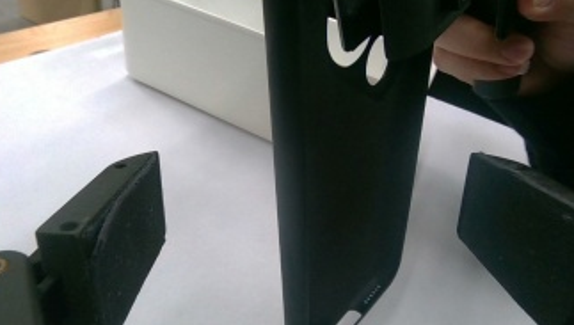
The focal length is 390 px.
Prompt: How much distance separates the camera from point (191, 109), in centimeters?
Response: 36.0

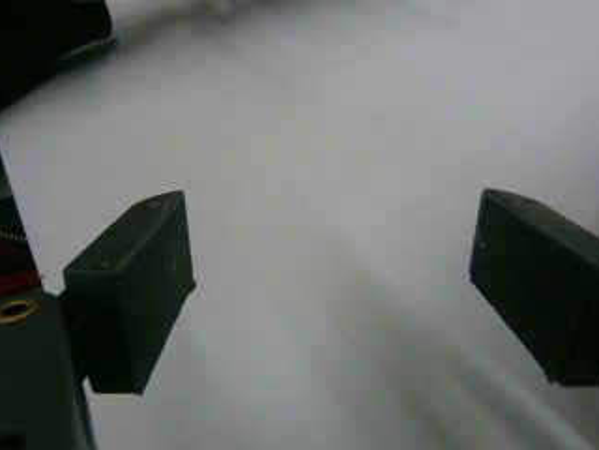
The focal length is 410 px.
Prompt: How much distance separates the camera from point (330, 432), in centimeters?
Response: 13.2

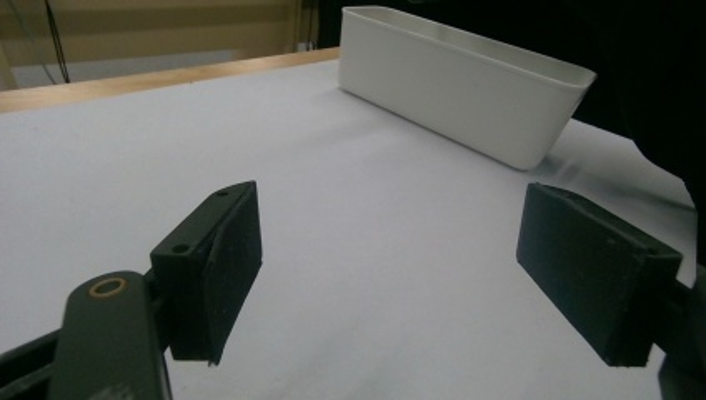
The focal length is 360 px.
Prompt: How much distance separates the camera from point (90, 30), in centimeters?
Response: 120.7

